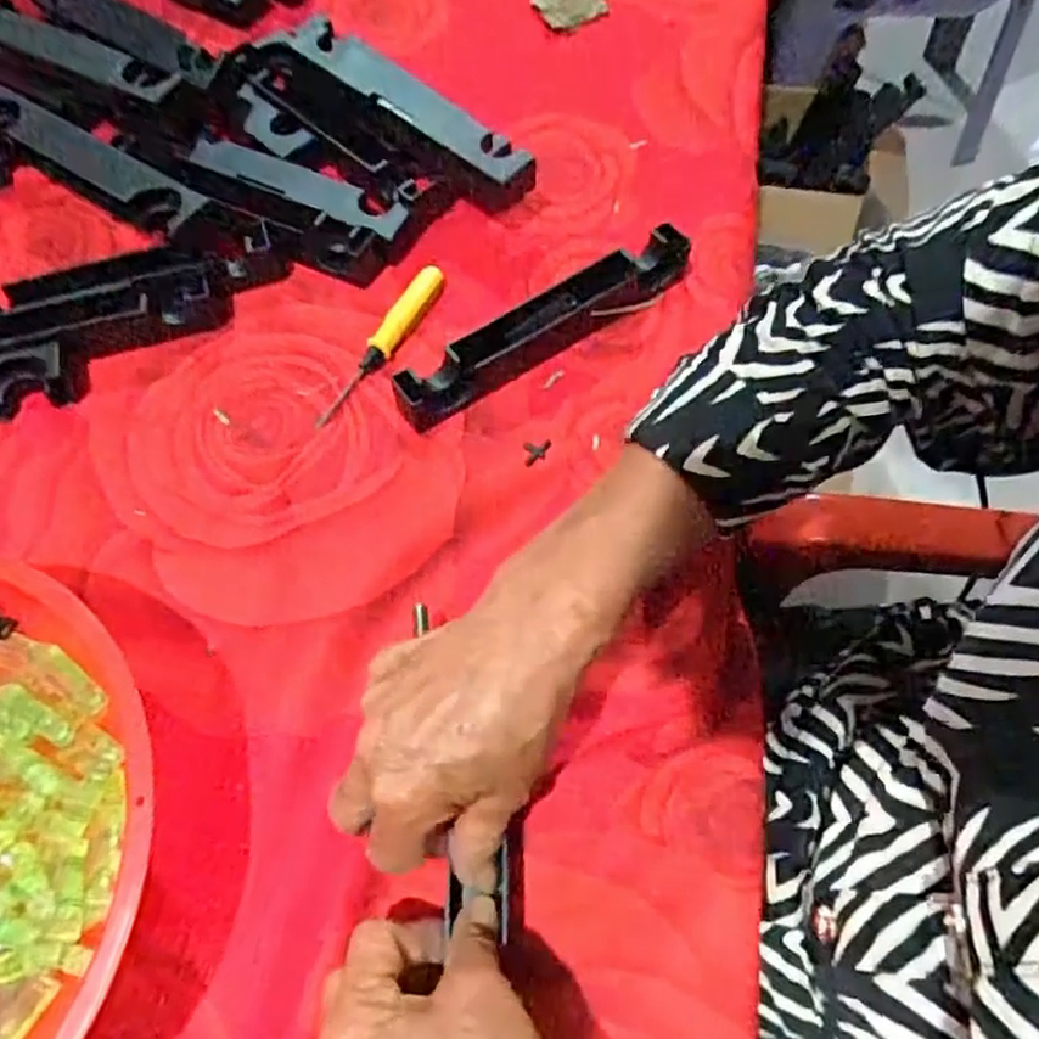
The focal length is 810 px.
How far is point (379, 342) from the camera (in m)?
0.461
